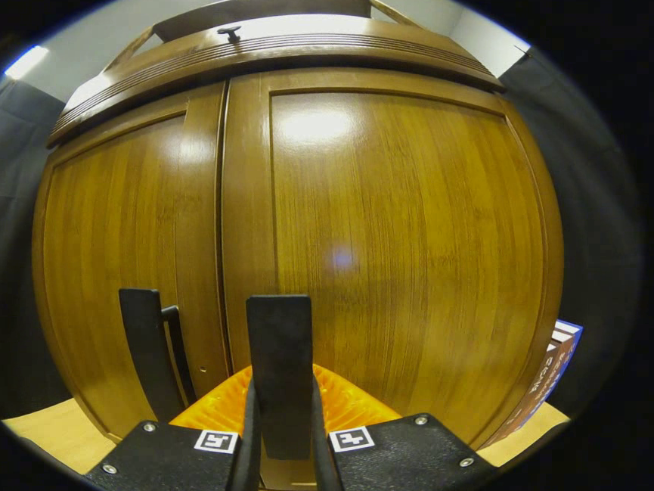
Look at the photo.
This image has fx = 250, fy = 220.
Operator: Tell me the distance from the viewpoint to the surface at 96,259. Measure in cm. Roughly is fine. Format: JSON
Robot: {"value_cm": 14}
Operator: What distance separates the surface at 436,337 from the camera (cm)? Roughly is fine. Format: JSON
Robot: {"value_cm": 14}
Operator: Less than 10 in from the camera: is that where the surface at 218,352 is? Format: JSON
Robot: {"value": true}
